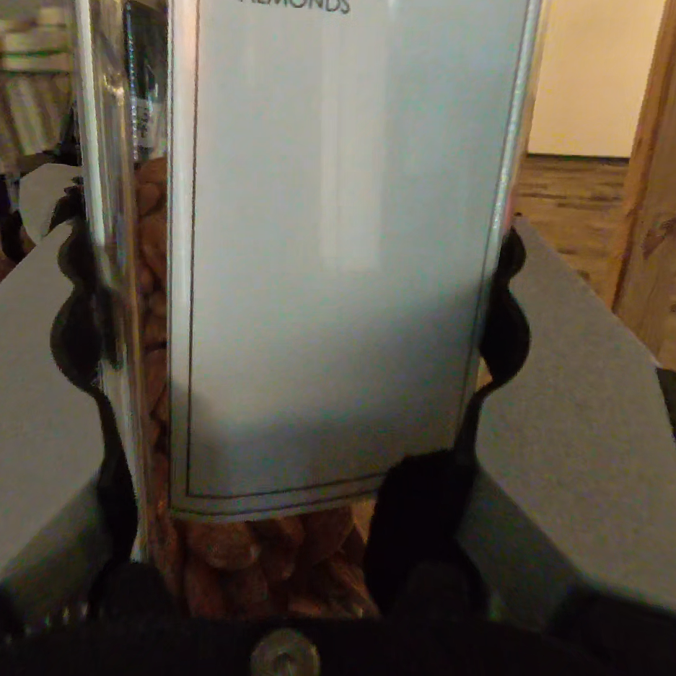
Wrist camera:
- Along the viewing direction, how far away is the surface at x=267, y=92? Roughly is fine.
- about 8 centimetres
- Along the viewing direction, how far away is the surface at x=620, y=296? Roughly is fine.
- about 212 centimetres
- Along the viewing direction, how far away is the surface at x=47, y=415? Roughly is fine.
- about 8 centimetres
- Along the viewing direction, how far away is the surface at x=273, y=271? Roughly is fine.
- about 9 centimetres
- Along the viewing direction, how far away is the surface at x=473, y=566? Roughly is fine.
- about 8 centimetres
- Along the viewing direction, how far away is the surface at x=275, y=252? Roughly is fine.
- about 9 centimetres
